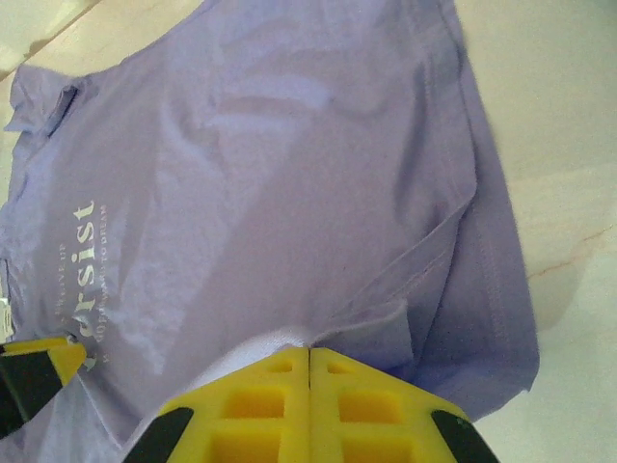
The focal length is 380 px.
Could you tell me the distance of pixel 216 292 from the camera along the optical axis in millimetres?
318

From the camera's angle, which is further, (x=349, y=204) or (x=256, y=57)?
(x=256, y=57)

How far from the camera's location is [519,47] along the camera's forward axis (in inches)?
8.56

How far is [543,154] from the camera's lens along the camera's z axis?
0.21 meters

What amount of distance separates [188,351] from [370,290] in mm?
181

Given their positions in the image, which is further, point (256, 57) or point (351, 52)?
point (256, 57)

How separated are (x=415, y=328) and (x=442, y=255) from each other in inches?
1.78

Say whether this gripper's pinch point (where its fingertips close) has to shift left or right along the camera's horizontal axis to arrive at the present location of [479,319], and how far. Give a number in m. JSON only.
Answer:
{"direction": "right", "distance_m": 0.095}

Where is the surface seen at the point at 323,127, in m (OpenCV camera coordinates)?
(0.012, -0.077, 0.281)

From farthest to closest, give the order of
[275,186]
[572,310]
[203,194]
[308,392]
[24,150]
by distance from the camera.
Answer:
[24,150], [203,194], [275,186], [572,310], [308,392]

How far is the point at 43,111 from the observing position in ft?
1.70

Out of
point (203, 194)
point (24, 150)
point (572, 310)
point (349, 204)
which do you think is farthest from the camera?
point (24, 150)

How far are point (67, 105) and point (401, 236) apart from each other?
473 millimetres

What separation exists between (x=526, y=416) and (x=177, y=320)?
271mm

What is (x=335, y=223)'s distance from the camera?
0.877 ft

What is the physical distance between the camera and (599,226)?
0.19 m

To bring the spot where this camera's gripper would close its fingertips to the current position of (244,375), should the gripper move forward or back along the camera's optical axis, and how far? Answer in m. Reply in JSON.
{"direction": "back", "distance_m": 0.018}

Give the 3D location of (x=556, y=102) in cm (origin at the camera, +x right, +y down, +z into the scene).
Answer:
(13.7, -7.0, 20.5)

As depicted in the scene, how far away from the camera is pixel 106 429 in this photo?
36.0 centimetres

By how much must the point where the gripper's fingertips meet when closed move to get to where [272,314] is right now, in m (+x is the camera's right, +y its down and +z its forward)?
(-0.027, 0.029, 0.192)

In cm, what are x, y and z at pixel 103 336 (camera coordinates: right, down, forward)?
(-21.2, 10.9, 39.2)

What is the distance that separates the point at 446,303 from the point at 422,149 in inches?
3.79

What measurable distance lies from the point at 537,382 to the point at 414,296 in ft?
0.25

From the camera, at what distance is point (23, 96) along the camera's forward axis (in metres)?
0.56

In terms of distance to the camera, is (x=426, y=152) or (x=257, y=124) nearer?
(x=426, y=152)

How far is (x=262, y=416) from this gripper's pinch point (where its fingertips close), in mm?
23

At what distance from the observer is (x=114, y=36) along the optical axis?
448 mm
